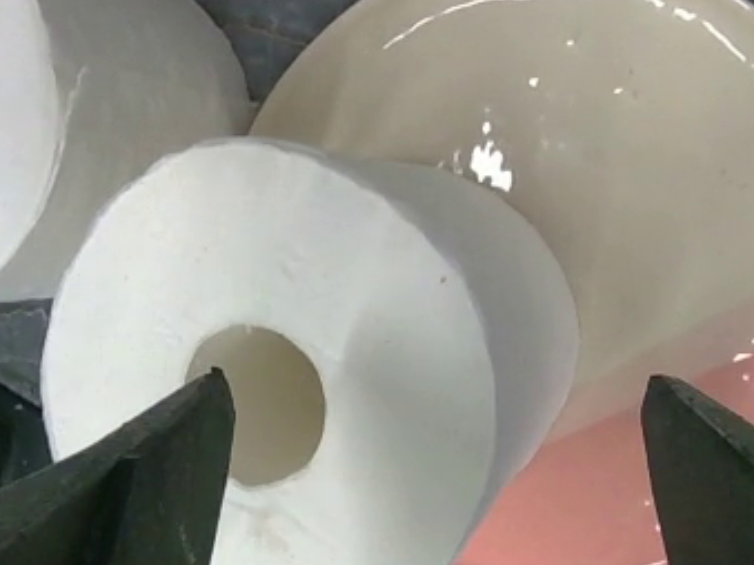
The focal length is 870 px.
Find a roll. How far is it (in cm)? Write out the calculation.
Location: (385, 316)
Opposite edges: (95, 227), (482, 515)
Apparent size = sqrt((482 - 95)^2 + (515 - 227)^2) = 482 px
True size: about 10.6 cm
Distance = focal length * true size / apparent size = 870 * 10.6 / 482 = 19.1 cm
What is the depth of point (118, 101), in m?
0.222
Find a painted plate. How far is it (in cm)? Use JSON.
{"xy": [681, 152], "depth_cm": 25.7}
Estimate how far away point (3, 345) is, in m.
0.339
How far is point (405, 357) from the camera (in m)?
0.175
